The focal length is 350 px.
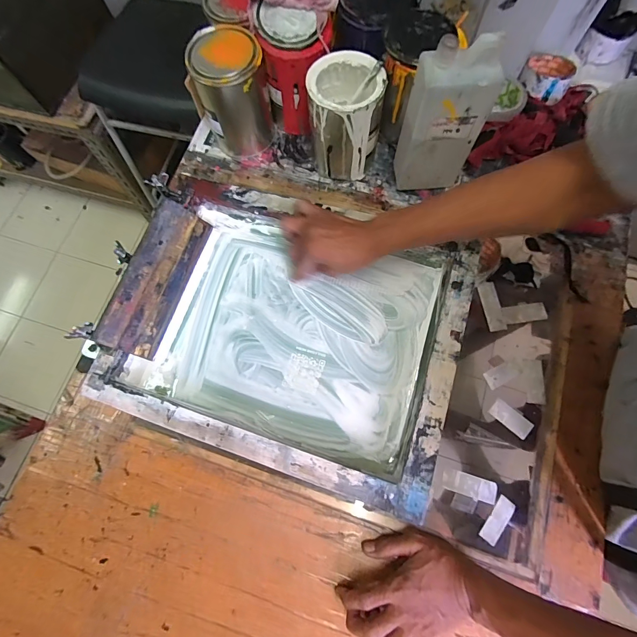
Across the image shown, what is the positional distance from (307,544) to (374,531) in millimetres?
88

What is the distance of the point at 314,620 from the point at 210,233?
0.54 metres

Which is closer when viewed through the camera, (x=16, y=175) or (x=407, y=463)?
(x=407, y=463)

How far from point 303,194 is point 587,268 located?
465mm

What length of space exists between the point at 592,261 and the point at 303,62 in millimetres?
527

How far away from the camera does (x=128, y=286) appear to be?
479mm

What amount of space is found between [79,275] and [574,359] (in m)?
1.60

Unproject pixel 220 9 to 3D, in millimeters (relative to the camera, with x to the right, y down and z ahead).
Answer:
(-144, -454, 520)

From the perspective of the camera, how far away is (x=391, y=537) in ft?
1.45

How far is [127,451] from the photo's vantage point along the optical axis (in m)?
0.49

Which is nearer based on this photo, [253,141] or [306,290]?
[306,290]

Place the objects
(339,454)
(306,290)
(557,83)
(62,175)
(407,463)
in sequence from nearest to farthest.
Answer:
(407,463) → (339,454) → (306,290) → (557,83) → (62,175)

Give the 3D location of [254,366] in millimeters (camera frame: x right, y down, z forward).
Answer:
(-90, 68, 497)

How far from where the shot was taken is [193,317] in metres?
0.54

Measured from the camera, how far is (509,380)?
1.657 feet

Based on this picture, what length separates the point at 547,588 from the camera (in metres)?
0.43

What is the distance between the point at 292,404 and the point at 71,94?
3.413 ft

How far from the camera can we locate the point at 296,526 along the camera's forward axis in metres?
0.46

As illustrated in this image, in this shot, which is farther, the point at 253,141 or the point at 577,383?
the point at 253,141

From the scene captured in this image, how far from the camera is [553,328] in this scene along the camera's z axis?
516 mm

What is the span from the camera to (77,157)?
1256 millimetres

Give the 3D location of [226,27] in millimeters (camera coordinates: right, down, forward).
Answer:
(-134, -422, 515)

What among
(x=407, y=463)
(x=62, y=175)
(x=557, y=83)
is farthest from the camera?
(x=62, y=175)
